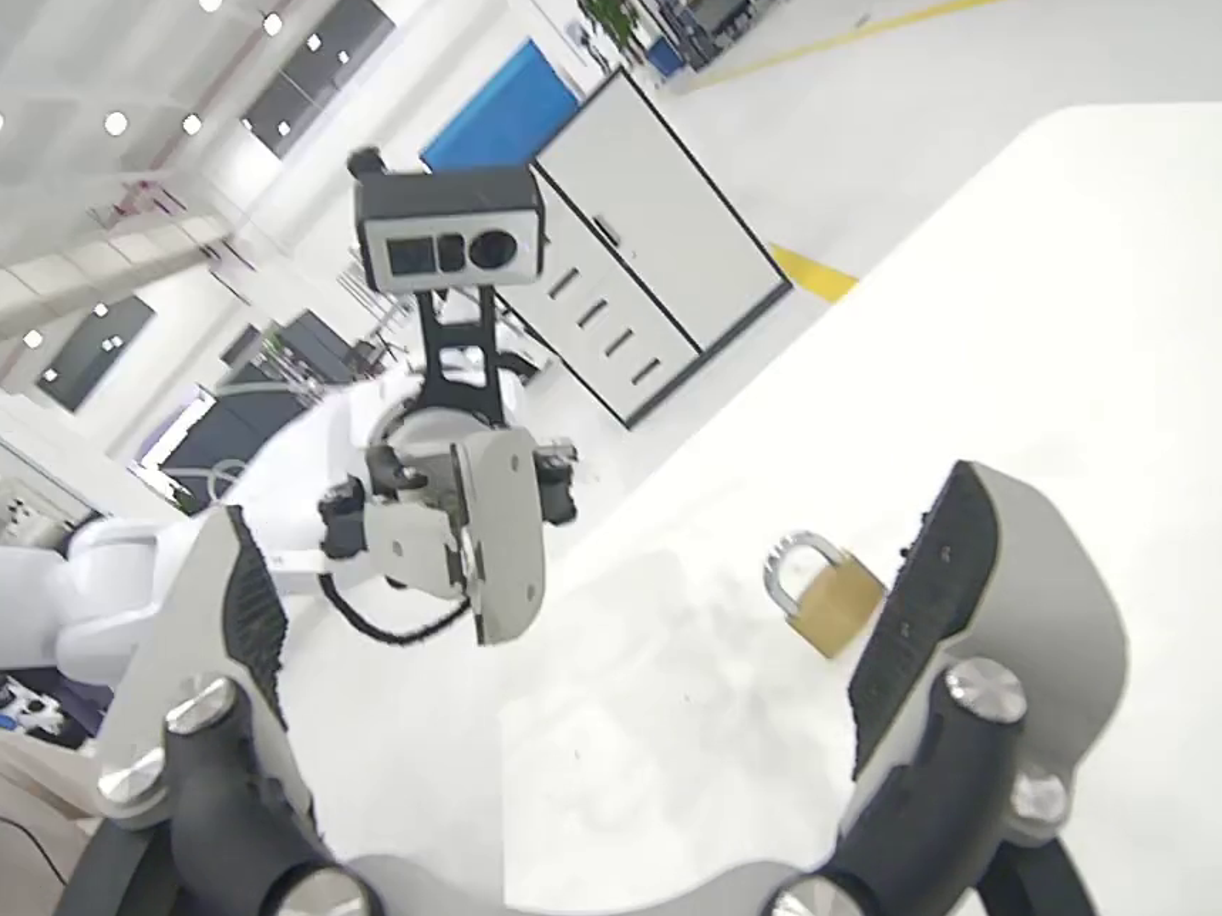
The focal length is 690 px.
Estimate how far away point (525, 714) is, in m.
0.487
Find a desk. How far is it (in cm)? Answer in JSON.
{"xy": [1198, 315], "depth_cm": 28.2}
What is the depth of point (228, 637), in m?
0.093
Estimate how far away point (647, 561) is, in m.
0.490
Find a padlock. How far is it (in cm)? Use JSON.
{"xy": [822, 600], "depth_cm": 31.4}
